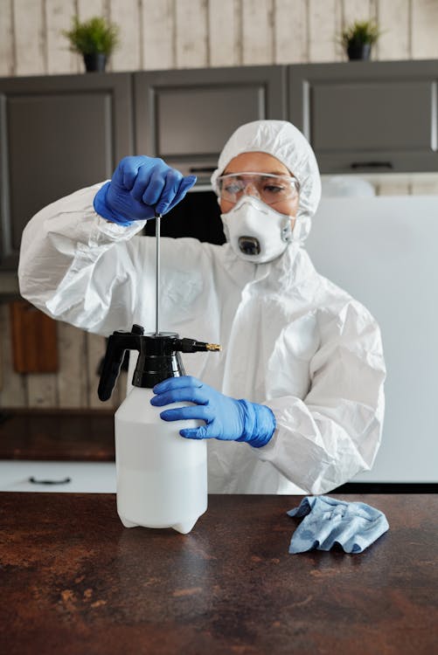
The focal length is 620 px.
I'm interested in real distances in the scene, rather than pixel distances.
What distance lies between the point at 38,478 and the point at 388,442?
45.0 inches

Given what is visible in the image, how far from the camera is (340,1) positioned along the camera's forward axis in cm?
244

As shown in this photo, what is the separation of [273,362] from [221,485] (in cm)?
27

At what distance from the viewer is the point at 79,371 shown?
8.70ft

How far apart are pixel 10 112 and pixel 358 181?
1.26m

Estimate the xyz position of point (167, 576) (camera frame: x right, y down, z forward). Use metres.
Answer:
(-0.06, 0.30, 0.74)

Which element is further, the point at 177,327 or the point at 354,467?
the point at 177,327

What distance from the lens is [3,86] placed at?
2.22 metres

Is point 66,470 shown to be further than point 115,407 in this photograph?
No

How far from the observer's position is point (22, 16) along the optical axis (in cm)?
258

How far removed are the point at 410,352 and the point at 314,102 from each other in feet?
2.95

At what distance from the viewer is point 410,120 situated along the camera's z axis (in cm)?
206

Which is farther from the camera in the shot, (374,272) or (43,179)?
(43,179)

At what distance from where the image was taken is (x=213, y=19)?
2494 millimetres

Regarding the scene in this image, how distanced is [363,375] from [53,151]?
5.05 feet

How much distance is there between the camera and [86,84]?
2.18 meters

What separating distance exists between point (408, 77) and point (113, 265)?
1342 mm

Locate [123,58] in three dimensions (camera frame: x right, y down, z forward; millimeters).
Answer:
(-388, -1096, 2541)

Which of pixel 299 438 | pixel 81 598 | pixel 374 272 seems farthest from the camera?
pixel 374 272

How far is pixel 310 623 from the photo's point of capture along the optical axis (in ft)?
2.12

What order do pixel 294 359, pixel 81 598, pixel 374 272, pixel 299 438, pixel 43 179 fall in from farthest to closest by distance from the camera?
pixel 43 179
pixel 374 272
pixel 294 359
pixel 299 438
pixel 81 598

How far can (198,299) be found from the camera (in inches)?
53.5

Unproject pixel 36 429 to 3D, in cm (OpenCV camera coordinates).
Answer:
(-69, 38, 235)
